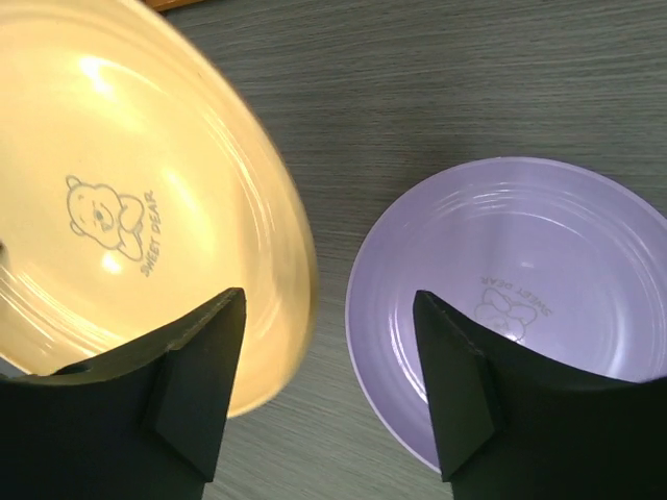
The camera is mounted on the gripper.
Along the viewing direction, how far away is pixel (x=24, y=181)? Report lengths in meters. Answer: Its depth is about 0.176 metres.
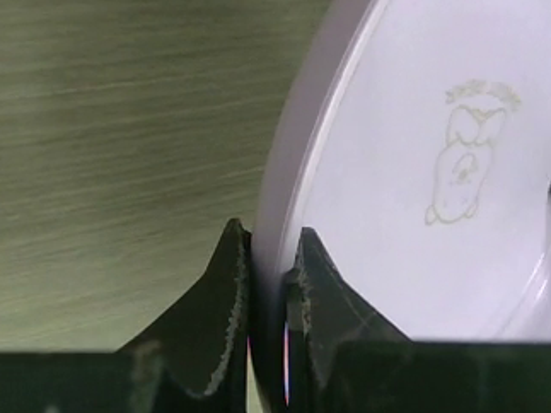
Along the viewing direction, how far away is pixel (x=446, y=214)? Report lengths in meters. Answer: Its depth is about 0.203 metres.
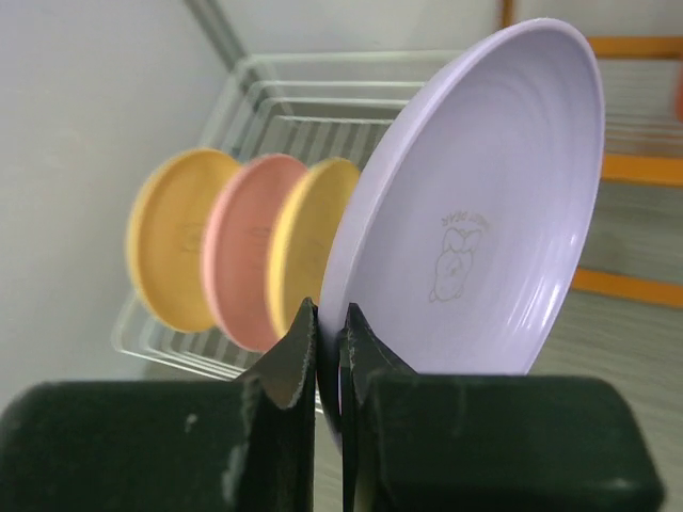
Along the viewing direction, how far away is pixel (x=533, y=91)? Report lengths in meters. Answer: Its depth is about 0.172 metres.
